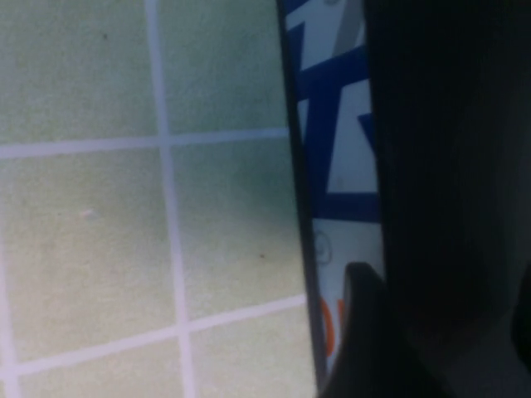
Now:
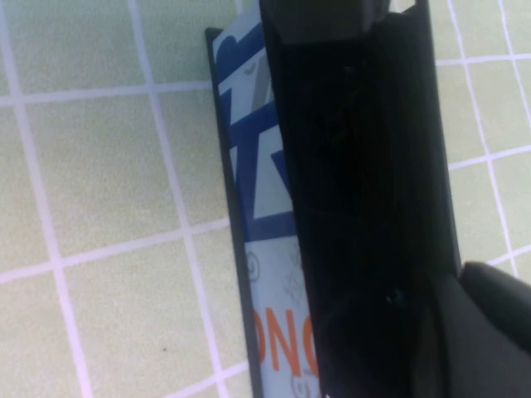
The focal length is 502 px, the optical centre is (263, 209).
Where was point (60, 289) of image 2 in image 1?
[164, 170]
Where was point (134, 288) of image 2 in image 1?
[240, 184]
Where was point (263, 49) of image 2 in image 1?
out of view
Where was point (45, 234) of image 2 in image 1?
[154, 105]
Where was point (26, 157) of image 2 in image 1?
[142, 12]
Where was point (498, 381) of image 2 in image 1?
on the gripper
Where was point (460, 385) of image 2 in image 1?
on the gripper
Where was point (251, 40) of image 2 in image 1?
out of view
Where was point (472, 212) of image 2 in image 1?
out of view
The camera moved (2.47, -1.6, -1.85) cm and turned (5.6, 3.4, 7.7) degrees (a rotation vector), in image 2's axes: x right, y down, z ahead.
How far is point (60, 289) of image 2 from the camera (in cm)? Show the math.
Match in image 1: (164, 170)
Lens distortion: small
Without the rotation = (164, 170) rotated by (-5.6, -3.4, -7.7) degrees = (132, 235)
Parallax in x = 132 - 60 = 72 px
Pixels from centre = 132 - 263 = -131 px
Depth = (focal length · move right - pixels from centre · move ahead) / parallax = (502 · 2.47 - (-131) · (-1.85)) / 72 = (1239.94 - 242.35) / 72 = 997.59 / 72 = 13.9 cm
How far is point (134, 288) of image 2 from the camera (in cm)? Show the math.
Match in image 1: (240, 184)
Lens distortion: small
Without the rotation = (240, 184) rotated by (-5.6, -3.4, -7.7) degrees = (210, 238)
Parallax in x = 210 - 134 = 76 px
Pixels from centre = 210 - 263 = -53 px
Depth = (focal length · move right - pixels from centre · move ahead) / parallax = (502 · 2.47 - (-53) · (-1.85)) / 76 = (1239.94 - 98.05) / 76 = 1141.89 / 76 = 15.0 cm
